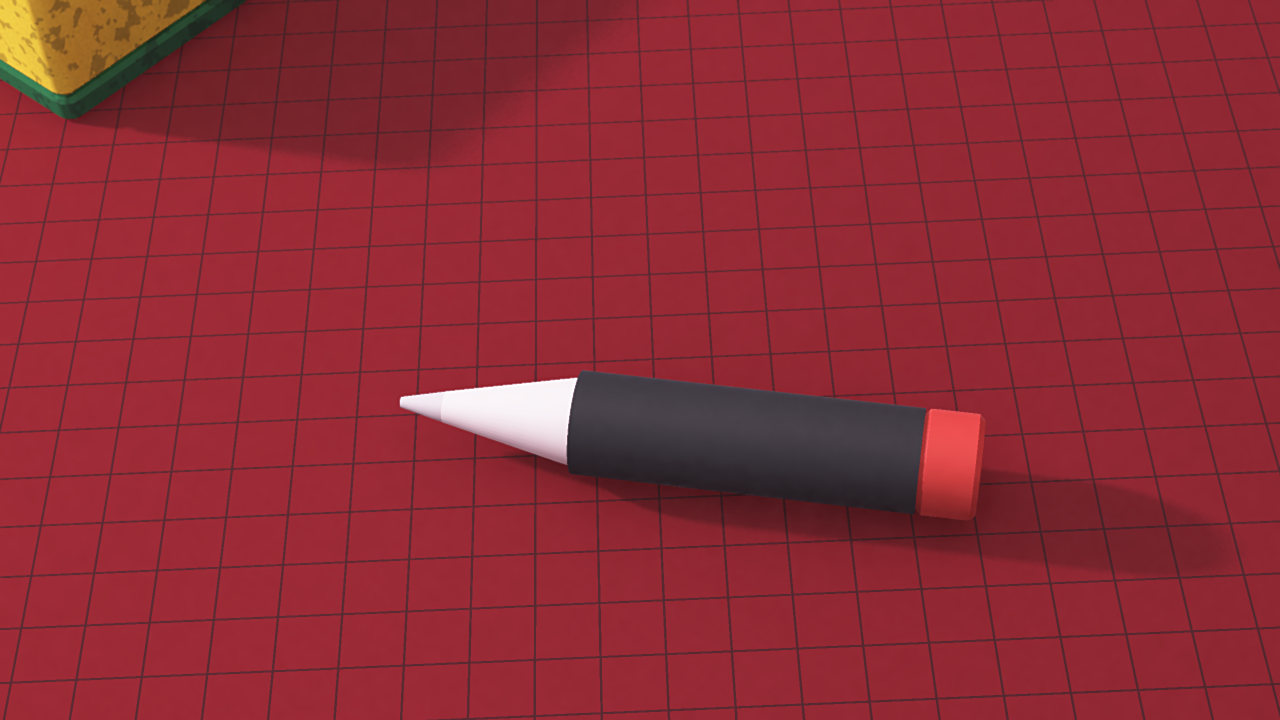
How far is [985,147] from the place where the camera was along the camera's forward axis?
44.8 cm

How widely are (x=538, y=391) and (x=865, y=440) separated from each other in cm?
5.8

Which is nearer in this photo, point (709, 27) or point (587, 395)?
point (587, 395)

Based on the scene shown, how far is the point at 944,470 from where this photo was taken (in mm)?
372

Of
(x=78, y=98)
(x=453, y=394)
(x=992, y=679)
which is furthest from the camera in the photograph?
(x=78, y=98)

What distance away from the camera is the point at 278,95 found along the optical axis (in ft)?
1.528

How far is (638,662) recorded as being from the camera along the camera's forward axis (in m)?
0.368

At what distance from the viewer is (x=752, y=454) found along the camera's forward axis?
1.238 feet

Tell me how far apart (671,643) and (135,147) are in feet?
0.551

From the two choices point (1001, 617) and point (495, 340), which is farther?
point (495, 340)

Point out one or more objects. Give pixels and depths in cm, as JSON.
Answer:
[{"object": "marker", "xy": [733, 439], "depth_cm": 37.8}]

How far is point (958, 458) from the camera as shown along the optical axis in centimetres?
37.2

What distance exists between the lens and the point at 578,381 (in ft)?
1.263

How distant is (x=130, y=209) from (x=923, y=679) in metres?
0.190

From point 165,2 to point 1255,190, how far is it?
22.9 cm

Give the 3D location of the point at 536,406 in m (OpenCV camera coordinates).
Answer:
(-0.018, 0.008, 0.385)

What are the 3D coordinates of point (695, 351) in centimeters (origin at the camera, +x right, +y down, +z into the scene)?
(1.0, -0.2, 41.4)

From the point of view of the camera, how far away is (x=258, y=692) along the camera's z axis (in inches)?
14.42
